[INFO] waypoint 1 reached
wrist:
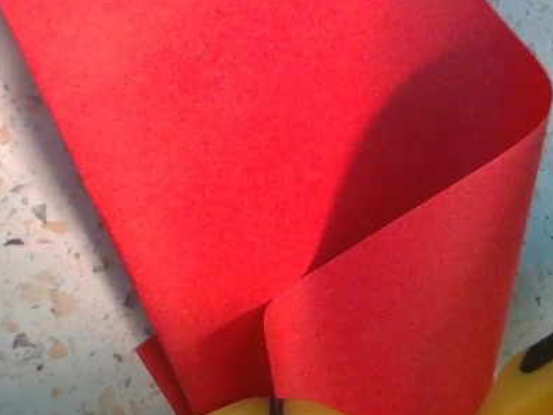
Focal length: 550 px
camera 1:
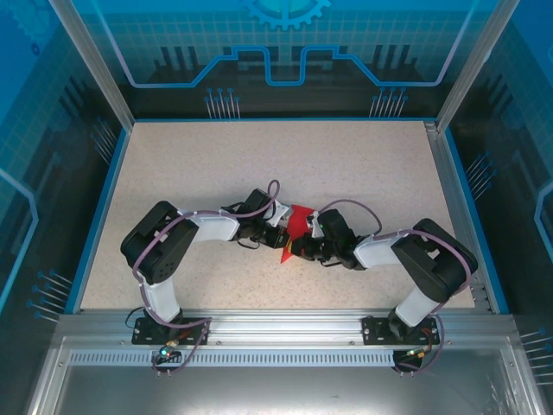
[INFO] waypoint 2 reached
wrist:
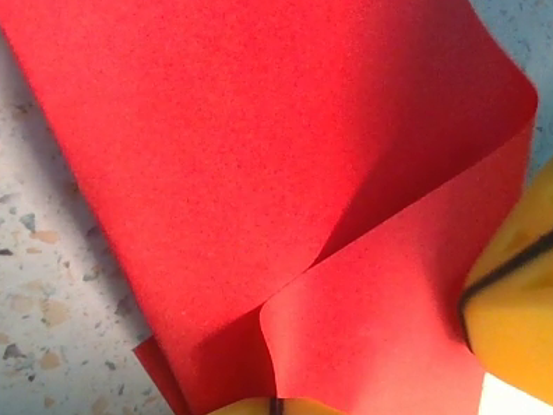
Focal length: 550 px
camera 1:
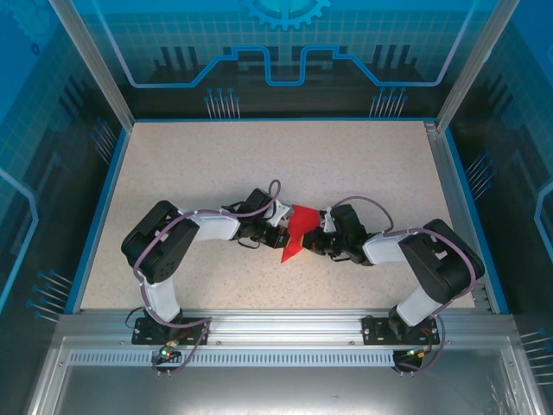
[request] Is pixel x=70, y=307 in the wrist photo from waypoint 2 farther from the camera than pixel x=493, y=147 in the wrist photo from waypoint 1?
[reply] Nope.
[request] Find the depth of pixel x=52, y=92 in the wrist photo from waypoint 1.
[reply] 7.9 cm.
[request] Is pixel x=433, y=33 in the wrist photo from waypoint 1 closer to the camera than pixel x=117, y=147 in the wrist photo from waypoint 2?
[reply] Nope.
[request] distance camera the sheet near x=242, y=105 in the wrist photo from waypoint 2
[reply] 9.5 cm.
